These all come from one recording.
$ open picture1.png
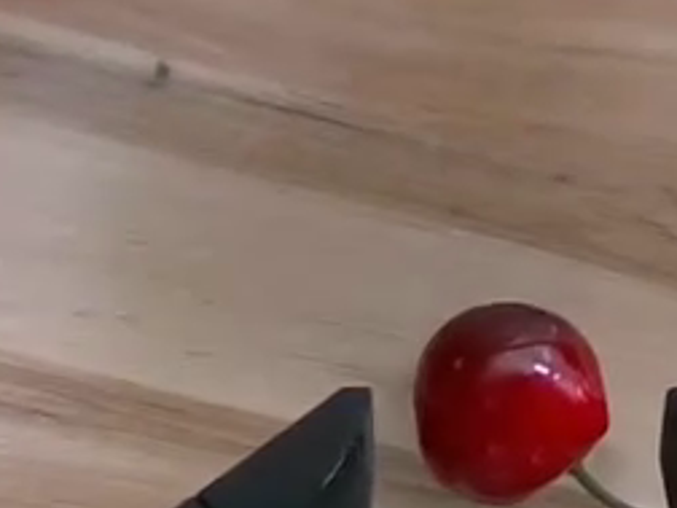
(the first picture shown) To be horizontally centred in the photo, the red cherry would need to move left.
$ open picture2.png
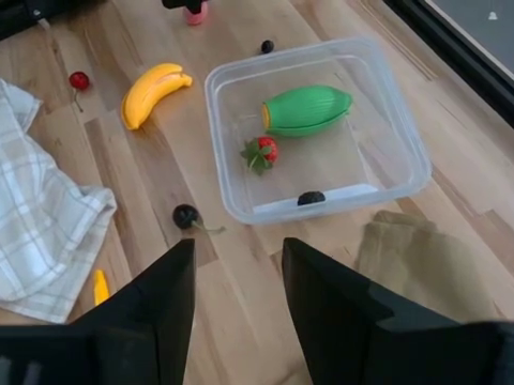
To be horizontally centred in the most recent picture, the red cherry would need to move right.
